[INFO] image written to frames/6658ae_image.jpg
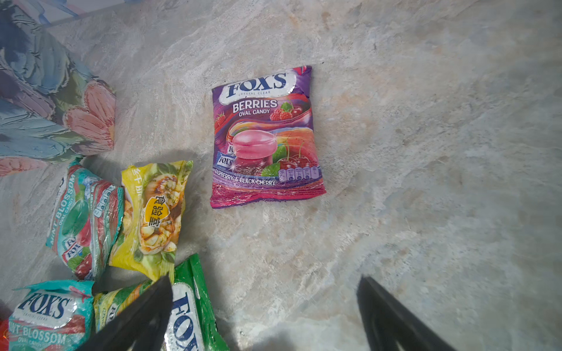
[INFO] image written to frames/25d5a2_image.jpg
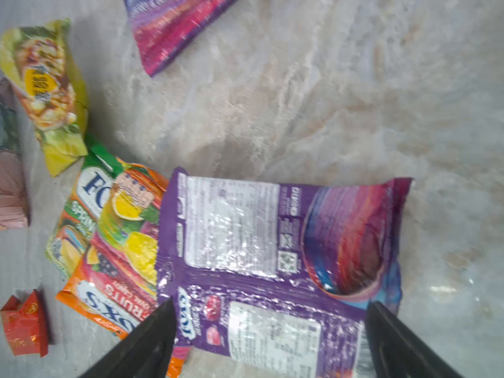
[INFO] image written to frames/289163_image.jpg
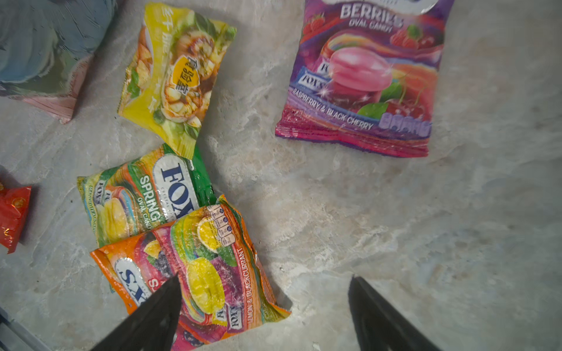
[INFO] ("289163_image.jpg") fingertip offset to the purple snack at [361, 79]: right: 82 millimetres; up: 81 millimetres; forward: 117 millimetres
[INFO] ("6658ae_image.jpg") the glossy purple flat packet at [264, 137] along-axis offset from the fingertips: 146 millimetres
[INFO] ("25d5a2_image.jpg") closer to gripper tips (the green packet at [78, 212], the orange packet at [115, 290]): the orange packet
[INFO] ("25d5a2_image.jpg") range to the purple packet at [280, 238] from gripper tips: 42 millimetres
